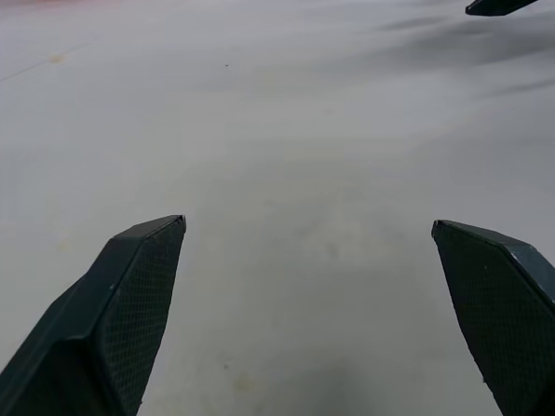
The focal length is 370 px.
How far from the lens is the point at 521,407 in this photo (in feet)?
0.21

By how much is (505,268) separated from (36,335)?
0.08 meters

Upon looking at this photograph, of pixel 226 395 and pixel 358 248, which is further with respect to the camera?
pixel 358 248

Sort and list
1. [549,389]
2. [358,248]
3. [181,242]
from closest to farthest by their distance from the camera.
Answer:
1. [549,389]
2. [181,242]
3. [358,248]

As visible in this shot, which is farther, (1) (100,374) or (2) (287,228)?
(2) (287,228)

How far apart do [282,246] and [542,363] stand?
0.11 metres

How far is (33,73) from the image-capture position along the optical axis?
0.32 m

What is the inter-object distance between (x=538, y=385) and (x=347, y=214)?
0.369 ft

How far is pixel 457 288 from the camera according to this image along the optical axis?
0.291 feet

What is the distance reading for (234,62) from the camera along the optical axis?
0.958ft

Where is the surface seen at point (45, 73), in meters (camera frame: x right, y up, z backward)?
(-0.203, 0.118, -0.320)

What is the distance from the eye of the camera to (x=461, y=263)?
8.7 cm

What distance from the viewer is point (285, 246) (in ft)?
0.53

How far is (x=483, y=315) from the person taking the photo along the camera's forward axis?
3.01 inches

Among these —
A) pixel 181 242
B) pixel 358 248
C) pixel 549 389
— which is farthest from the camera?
pixel 358 248

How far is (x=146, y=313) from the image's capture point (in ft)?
0.24

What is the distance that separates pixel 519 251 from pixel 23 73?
392 millimetres

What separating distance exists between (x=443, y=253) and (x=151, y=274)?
74 millimetres

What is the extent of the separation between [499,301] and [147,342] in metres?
0.07

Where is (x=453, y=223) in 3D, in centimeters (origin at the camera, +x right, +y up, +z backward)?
(4.6, -0.4, -9.5)

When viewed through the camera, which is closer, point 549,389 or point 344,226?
point 549,389

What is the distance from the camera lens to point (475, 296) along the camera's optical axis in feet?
0.26

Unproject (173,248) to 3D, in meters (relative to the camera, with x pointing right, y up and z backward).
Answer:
(-0.026, -0.010, -0.092)
